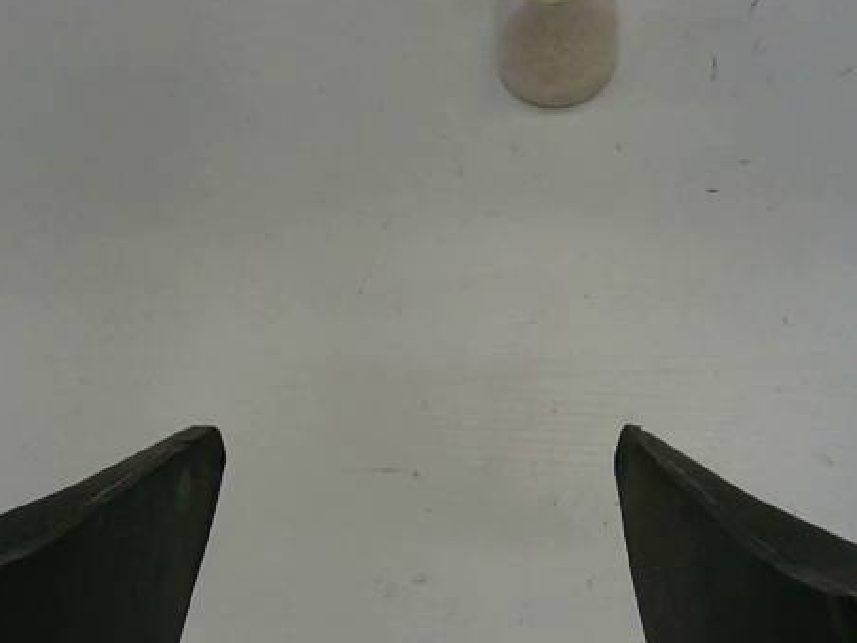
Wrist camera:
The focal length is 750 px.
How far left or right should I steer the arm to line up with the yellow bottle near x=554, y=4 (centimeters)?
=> 5.1 right
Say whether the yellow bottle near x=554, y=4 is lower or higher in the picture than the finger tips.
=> higher
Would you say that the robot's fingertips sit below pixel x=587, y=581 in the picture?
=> no
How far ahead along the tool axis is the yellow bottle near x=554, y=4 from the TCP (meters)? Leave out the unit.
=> 0.245
